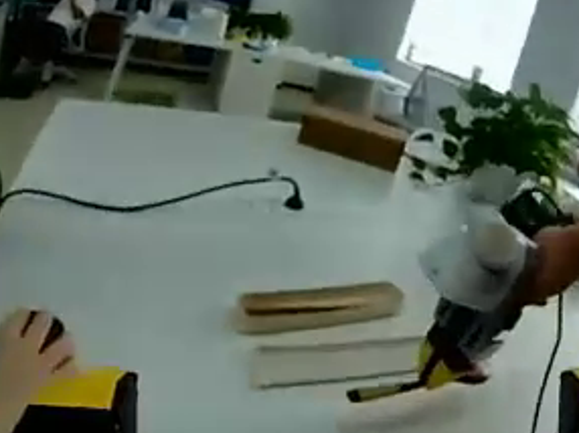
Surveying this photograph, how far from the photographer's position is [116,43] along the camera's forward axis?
468.8 cm

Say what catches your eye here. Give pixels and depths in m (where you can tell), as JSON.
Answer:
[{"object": "utensil", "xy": [387, 389]}, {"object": "potted plant", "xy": [497, 126], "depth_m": 1.058}]

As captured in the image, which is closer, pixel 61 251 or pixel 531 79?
pixel 61 251

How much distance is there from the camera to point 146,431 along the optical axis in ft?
1.14

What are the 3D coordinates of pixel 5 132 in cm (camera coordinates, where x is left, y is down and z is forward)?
(216.0, -55.3, 264.4)

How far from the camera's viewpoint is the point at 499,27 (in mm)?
3141

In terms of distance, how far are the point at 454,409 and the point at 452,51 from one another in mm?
4003

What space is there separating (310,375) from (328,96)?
393.2 centimetres

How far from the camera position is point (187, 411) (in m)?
0.38

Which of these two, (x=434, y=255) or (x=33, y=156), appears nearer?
(x=434, y=255)

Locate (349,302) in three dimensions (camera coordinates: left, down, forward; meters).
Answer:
(-0.079, 0.118, 0.572)

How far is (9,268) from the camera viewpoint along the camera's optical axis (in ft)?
1.57

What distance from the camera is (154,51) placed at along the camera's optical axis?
4.76 metres

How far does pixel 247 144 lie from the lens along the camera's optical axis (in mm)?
1108

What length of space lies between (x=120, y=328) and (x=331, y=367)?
0.808ft

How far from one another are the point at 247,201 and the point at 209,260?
223 mm

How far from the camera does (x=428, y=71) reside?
3368 mm

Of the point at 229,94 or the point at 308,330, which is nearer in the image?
the point at 308,330
